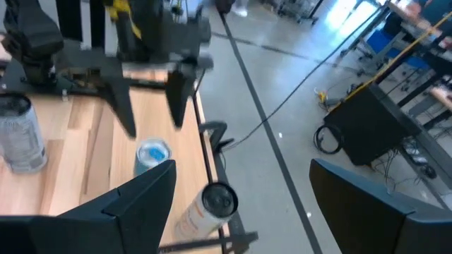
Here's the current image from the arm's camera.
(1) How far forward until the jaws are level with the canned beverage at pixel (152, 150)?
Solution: 21.7 cm
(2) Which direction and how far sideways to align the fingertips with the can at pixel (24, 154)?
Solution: Left 34.4 cm
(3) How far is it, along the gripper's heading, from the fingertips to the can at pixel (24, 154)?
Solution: 24.1 cm
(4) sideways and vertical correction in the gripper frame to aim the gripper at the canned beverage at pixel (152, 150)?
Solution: Left 11.9 cm, down 9.8 cm
